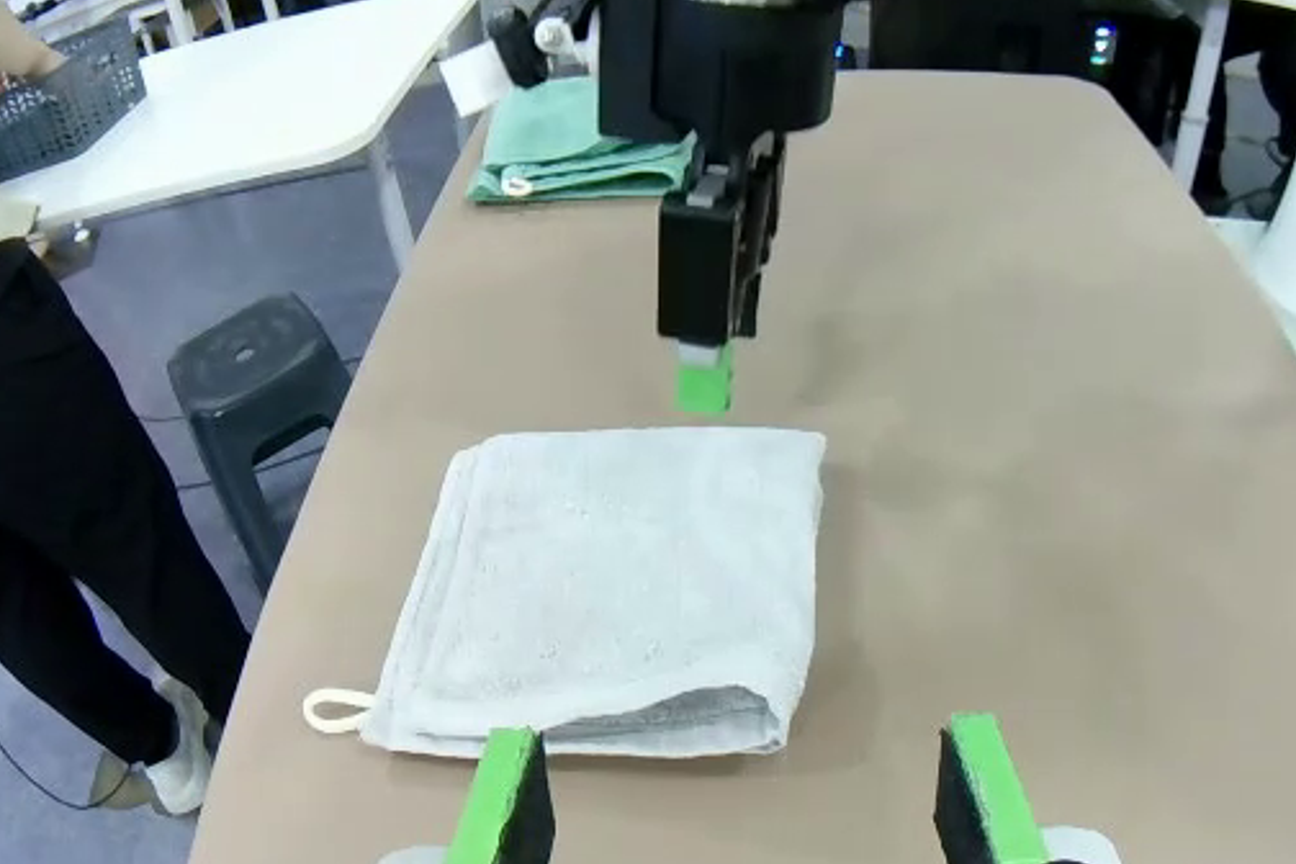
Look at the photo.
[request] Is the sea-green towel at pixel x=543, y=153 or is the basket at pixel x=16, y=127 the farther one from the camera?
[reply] The basket.
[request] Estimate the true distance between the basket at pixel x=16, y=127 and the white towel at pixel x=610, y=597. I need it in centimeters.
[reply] 114.8 centimeters.
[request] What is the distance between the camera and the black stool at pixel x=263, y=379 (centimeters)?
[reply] 130.1 centimeters.
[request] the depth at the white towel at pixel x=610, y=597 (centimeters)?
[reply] 42.2 centimeters.
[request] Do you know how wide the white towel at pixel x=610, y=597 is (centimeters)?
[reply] 19.1 centimeters.
